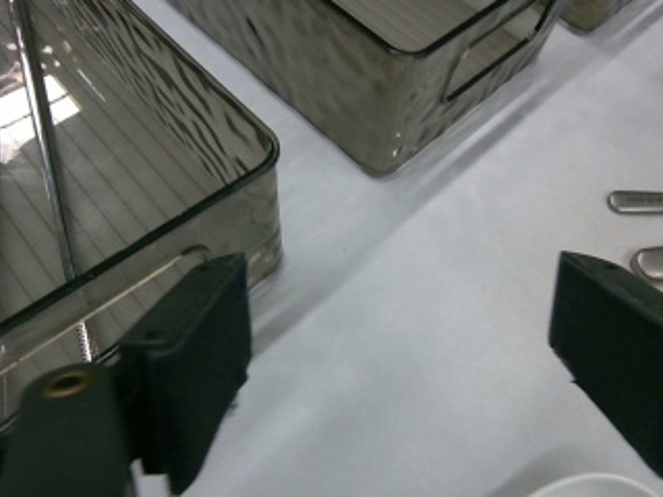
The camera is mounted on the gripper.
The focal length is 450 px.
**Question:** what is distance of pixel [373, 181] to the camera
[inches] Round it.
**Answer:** Roughly 9 inches from the viewpoint.

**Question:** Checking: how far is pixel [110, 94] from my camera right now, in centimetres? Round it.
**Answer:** The camera is 24 centimetres from pixel [110, 94].

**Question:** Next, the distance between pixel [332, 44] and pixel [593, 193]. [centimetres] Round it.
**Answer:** 15 centimetres or so.

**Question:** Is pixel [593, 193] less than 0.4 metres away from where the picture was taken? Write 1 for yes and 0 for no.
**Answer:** 1

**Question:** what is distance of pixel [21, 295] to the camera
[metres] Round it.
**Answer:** Maybe 0.19 metres.

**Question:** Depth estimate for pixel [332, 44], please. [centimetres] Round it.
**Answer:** Maybe 18 centimetres.

